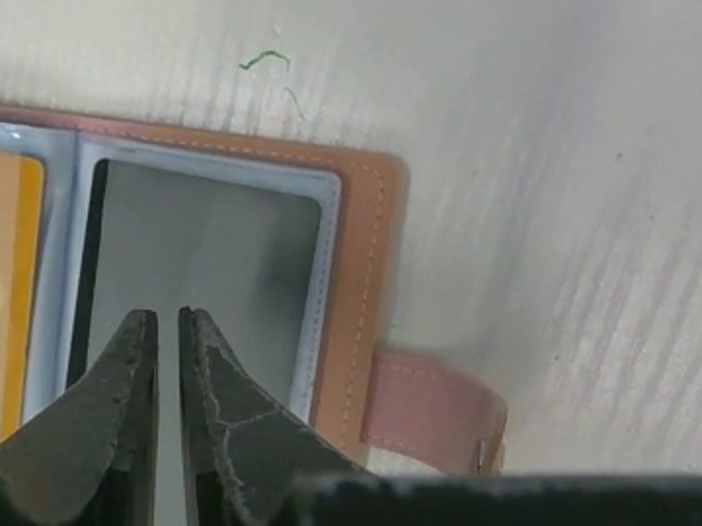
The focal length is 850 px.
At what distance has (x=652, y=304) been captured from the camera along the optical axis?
0.176 metres

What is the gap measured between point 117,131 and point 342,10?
0.057 m

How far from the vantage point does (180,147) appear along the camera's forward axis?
0.185 metres

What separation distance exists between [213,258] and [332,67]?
4.8 centimetres

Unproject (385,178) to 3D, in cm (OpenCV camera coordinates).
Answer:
(0.6, -1.8, 17.8)

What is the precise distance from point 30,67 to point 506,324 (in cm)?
12.3

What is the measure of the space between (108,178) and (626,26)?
0.109m

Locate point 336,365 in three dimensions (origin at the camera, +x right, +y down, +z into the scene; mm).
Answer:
(-4, 22, 183)

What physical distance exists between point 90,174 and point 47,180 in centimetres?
1.1

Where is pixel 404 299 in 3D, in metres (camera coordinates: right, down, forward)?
(0.010, 0.007, 0.184)

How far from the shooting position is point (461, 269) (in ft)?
0.594

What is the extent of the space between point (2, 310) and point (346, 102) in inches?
3.77

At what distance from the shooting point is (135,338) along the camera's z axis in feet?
0.406

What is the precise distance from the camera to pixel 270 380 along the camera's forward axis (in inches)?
7.25

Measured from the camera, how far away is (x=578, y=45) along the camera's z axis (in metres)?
0.170

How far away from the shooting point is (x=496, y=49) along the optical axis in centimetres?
17.3

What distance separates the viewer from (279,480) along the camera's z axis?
78 mm

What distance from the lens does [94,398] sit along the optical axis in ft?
0.318
